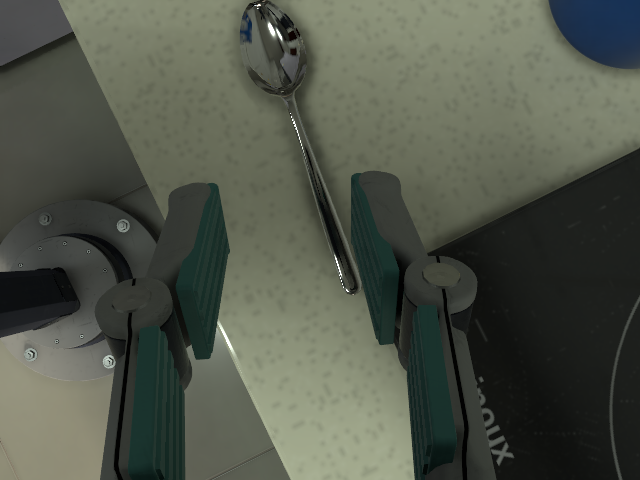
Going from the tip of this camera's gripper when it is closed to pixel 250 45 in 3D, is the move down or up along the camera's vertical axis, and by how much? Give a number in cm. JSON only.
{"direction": "up", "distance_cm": 9.0}

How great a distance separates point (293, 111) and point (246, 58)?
0.114ft

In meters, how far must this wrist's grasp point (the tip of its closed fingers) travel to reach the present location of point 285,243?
0.094

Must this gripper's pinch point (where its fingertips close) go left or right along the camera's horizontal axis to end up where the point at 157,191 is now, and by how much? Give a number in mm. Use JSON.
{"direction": "left", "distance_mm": 67}

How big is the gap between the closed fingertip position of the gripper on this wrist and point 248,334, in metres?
0.105

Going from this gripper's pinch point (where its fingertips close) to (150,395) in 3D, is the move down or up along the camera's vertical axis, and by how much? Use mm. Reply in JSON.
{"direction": "down", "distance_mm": 26}

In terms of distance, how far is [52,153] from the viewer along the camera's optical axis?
1.034 metres

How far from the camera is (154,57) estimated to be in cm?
23.2

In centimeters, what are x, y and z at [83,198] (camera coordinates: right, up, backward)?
(-49.2, 8.6, -103.1)

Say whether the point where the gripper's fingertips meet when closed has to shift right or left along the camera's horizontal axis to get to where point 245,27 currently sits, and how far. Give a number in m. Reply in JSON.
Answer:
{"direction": "left", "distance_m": 0.025}

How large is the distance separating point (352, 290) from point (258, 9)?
135 mm

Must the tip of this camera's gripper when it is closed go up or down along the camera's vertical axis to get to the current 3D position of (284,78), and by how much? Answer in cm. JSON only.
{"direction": "up", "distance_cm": 7.5}

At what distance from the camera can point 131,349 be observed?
0.091m

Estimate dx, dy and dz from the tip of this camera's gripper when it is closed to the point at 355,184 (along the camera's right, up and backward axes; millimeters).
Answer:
(18, 16, -1)

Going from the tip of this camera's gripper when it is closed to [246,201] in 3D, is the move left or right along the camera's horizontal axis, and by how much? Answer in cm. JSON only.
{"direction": "left", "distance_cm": 2.6}

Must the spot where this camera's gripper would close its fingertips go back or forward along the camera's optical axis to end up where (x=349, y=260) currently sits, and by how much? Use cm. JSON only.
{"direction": "forward", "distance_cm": 9.1}

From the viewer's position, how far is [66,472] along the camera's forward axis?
39.86 inches

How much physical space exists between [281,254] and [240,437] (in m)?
0.894

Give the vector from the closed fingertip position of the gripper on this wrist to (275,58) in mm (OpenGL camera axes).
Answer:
(-12, 85, -94)

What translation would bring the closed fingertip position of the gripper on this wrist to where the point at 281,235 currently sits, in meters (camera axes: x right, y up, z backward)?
(-0.009, 0.002, -0.094)
